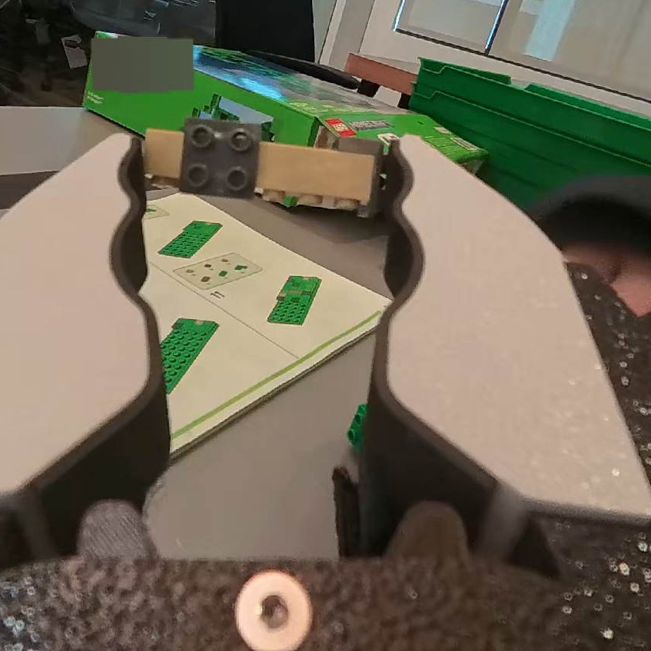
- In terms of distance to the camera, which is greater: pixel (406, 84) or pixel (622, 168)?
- Pixel (406, 84)
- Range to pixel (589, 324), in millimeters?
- About 87 mm
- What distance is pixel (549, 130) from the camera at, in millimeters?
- About 553 mm
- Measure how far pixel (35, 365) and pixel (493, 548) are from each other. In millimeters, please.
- About 56 mm
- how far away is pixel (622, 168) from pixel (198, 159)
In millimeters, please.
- About 496 mm
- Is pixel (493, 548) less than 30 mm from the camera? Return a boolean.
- False
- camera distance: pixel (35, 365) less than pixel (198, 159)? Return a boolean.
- True
